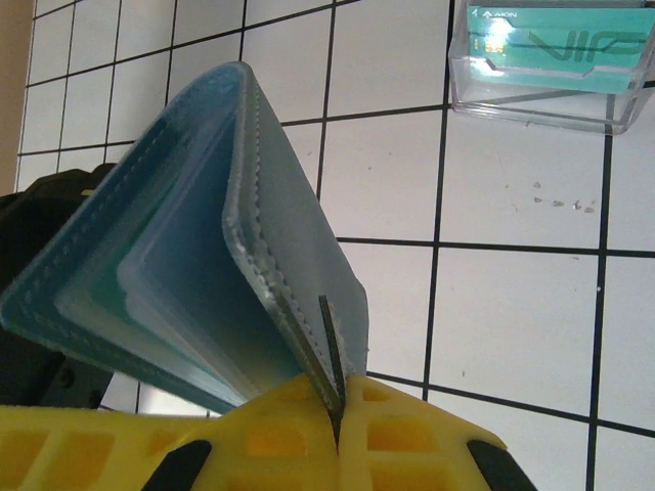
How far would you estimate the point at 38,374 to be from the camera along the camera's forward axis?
0.426 ft

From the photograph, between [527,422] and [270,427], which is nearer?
[270,427]

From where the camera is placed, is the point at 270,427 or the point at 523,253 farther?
the point at 523,253

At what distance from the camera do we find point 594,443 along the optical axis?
0.235 meters

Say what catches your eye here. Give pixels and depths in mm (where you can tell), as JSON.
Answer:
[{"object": "clear tray", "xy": [553, 63]}, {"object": "teal card", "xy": [558, 43], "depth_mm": 225}]

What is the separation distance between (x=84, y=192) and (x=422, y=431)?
131 mm

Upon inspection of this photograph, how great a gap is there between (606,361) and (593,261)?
0.059 metres

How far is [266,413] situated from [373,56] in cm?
31.3

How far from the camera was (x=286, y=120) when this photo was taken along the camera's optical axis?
0.357 meters

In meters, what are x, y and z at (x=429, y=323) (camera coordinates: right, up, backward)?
(0.072, -0.052, -0.286)

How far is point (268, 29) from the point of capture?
374mm

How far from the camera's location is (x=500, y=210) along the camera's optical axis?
269 millimetres

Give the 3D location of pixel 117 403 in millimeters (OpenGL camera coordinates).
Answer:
(-228, -167, -435)

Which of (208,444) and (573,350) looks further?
(573,350)

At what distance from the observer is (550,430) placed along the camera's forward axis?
246 mm

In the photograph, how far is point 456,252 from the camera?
28.0 centimetres

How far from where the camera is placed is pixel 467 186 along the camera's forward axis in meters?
0.280

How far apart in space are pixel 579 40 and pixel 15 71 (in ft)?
2.388
